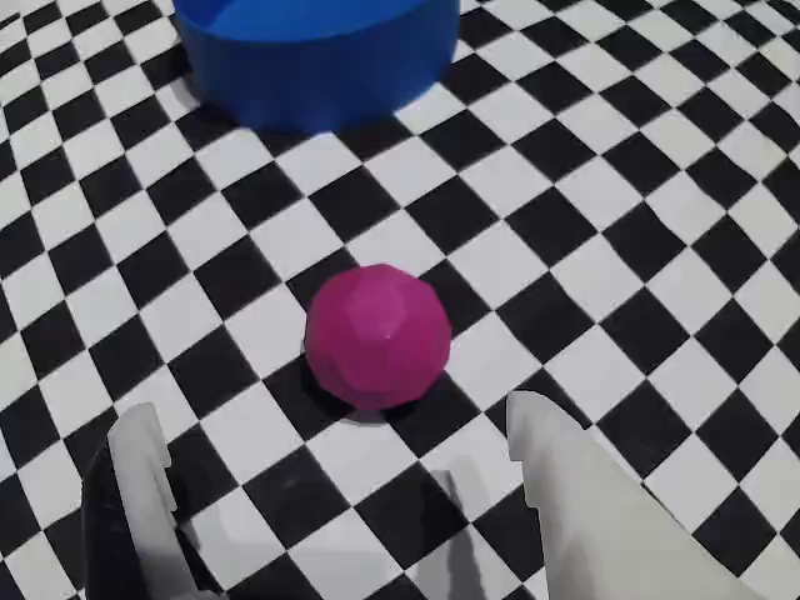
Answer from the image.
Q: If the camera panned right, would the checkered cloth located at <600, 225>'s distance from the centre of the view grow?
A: No.
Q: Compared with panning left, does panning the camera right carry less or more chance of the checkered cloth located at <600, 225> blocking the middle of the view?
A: More.
